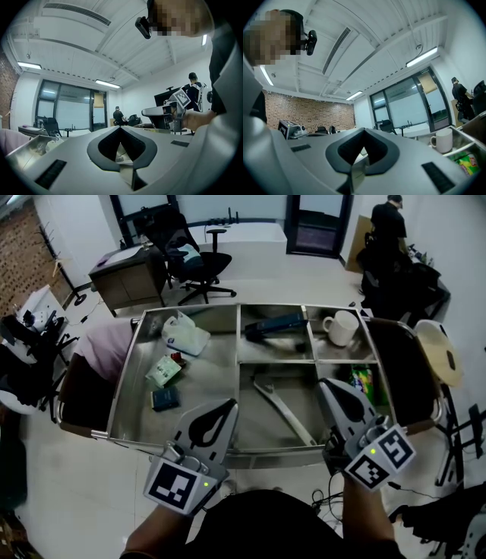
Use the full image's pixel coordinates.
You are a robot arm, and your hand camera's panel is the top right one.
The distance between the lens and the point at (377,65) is 2.12 m.
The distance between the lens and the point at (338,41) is 0.92 m.
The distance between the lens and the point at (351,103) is 4.51 m.
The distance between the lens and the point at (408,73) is 2.43 m.
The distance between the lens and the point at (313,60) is 1.38 m.
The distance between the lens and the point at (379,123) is 3.30 m.
